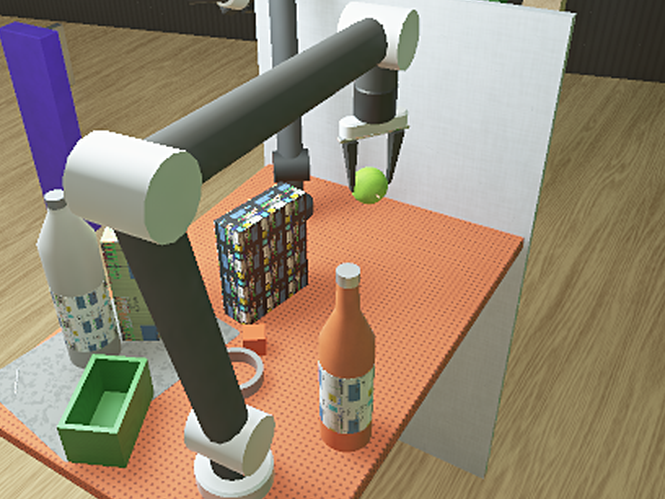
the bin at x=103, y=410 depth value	112 centimeters
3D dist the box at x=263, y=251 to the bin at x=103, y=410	36 centimeters
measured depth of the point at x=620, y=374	224 centimeters
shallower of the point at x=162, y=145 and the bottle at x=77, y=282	the point at x=162, y=145
